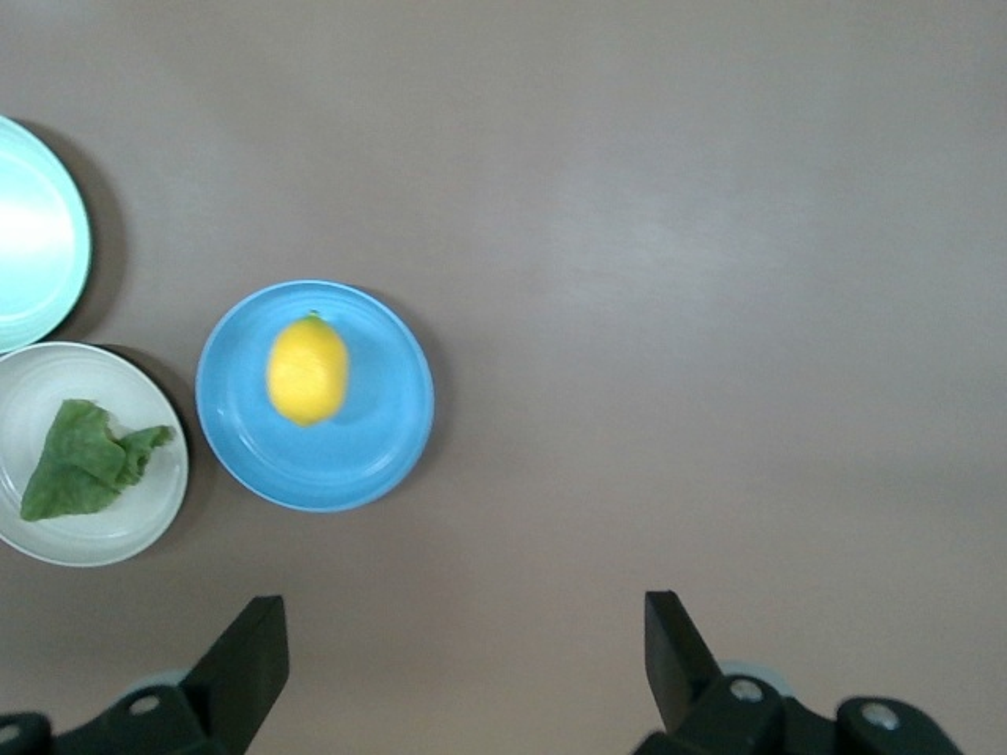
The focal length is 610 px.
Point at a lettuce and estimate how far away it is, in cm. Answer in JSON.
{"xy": [87, 460], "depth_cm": 52.5}
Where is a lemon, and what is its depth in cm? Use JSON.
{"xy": [306, 368], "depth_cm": 46.7}
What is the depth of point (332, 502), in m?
0.529
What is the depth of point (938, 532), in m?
0.553
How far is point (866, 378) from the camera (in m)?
0.533
